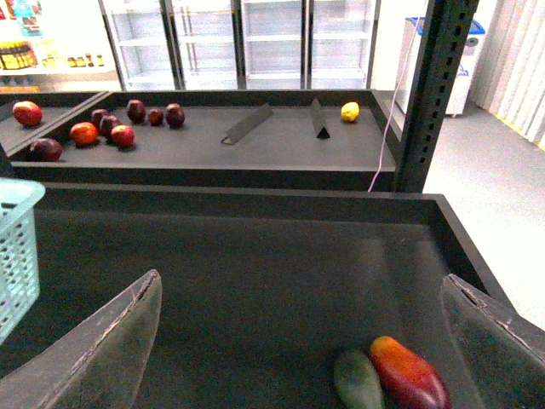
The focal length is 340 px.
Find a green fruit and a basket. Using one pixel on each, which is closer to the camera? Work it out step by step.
Green fruit: pixel (354, 375), depth ≈ 44.0 cm
Basket: pixel (15, 294), depth ≈ 49.3 cm
Depths: 44.0 < 49.3
Answer: green fruit
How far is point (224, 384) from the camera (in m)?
0.481
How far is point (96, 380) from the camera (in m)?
0.069
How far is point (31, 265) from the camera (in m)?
0.521
